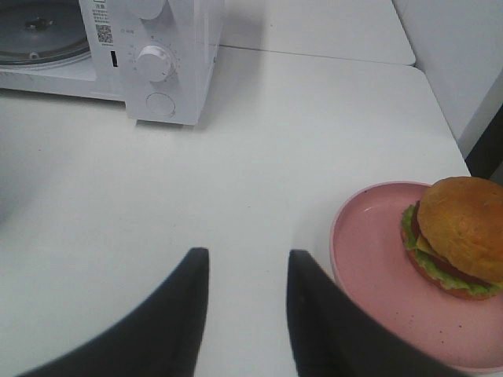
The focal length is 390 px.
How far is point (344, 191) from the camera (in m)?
0.445
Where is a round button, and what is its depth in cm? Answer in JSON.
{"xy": [159, 102], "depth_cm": 44.2}
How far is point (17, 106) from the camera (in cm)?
50.3
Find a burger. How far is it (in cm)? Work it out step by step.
Pixel: (453, 228)
Edge pixels: (451, 177), (451, 294)
Size in the image = 294 - 177 = 117 px
Actual size ~ 10.0 cm
Distance from the camera = focal length * actual size / size in the image = 390 * 10.0 / 117 = 33.3 cm
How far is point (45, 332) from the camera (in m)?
0.316
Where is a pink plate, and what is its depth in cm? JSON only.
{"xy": [457, 330], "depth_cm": 33.0}
